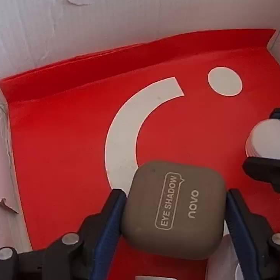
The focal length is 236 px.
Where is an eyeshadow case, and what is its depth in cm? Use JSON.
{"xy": [174, 209], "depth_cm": 10.3}
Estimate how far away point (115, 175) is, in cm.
14.3
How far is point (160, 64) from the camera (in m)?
0.193
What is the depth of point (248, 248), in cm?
7.7
